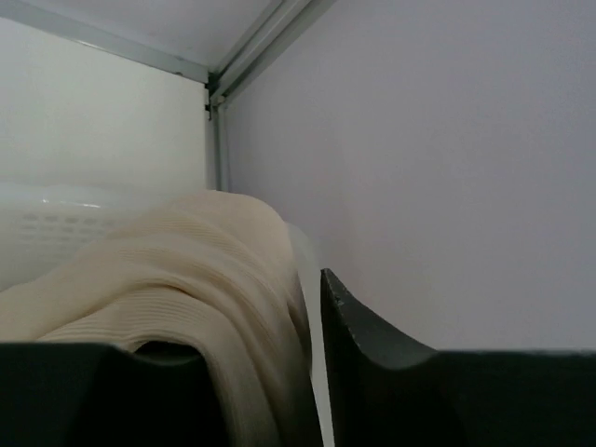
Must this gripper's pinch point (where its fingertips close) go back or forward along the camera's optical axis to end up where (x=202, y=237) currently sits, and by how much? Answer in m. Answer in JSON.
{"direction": "back", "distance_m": 0.038}

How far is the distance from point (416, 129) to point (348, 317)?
199 millimetres

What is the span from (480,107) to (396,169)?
6.9 centimetres

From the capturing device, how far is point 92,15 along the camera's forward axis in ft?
1.148

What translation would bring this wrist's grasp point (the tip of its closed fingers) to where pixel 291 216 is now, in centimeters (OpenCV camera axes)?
(-0.2, -3.0, 21.3)

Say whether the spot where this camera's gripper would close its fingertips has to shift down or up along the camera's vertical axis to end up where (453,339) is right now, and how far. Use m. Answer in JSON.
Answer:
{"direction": "down", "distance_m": 0.051}

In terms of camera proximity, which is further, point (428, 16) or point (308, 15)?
point (308, 15)

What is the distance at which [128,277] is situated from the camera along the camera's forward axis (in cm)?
9.5

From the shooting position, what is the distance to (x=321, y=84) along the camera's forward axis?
335mm

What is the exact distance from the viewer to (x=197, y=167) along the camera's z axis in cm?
38.9

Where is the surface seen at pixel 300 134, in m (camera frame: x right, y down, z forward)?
(0.002, -0.090, 0.357)

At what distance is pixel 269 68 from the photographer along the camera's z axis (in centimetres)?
39.7

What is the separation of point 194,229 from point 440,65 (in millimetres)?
212

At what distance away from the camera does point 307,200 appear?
1.129 ft

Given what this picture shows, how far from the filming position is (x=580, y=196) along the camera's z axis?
18.2 centimetres

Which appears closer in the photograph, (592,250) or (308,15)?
(592,250)

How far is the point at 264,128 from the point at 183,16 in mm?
136

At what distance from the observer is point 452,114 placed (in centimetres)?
23.6

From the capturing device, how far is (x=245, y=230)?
0.401 feet

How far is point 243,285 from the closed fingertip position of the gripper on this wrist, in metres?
0.050

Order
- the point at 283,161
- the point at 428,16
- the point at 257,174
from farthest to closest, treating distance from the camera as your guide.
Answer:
the point at 257,174 > the point at 283,161 > the point at 428,16

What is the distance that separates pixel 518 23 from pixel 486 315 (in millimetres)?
169

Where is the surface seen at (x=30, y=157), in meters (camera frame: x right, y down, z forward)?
(-0.218, -0.056, 0.294)

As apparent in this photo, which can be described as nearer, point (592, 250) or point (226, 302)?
point (226, 302)

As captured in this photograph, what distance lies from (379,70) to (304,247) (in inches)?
6.09

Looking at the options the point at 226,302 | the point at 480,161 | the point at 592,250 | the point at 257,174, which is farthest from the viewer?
the point at 257,174

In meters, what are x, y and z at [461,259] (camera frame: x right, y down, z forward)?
(0.102, 0.020, 0.228)
